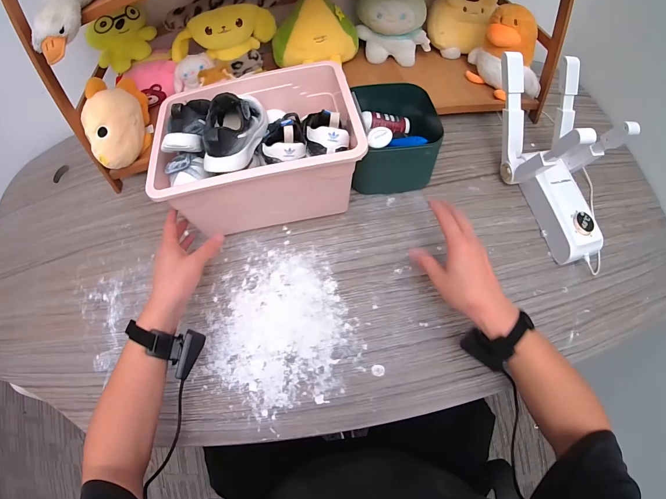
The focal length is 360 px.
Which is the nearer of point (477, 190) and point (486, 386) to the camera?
point (486, 386)

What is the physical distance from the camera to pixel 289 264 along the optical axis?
59.7 cm

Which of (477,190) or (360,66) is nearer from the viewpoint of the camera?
(477,190)

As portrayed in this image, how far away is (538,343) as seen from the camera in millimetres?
380

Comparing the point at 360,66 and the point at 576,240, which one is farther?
the point at 360,66

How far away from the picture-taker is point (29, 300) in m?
0.590

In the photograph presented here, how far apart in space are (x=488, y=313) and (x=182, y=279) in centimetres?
39.9

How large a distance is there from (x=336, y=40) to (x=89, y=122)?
539 mm

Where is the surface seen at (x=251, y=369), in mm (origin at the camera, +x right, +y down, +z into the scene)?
(-125, 186, 522)

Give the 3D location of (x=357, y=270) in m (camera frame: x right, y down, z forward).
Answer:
(0.040, 0.034, 0.587)

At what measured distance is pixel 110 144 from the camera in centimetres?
55.7

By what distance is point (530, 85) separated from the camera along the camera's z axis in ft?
2.154

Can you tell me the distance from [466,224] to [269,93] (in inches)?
15.98

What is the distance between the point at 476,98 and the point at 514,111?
0.162m

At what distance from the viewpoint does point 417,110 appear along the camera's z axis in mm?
631

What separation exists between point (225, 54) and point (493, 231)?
0.667 m

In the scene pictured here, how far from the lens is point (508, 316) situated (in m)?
0.401

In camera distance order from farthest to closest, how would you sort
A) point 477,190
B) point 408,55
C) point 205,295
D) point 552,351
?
1. point 408,55
2. point 477,190
3. point 205,295
4. point 552,351

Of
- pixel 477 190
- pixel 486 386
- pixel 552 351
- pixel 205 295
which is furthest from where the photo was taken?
pixel 477 190

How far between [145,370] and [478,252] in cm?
45.1

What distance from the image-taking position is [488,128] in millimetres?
704

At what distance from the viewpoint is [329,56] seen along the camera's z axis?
0.718 m

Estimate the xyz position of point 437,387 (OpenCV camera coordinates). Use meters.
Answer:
(0.159, 0.209, 0.501)
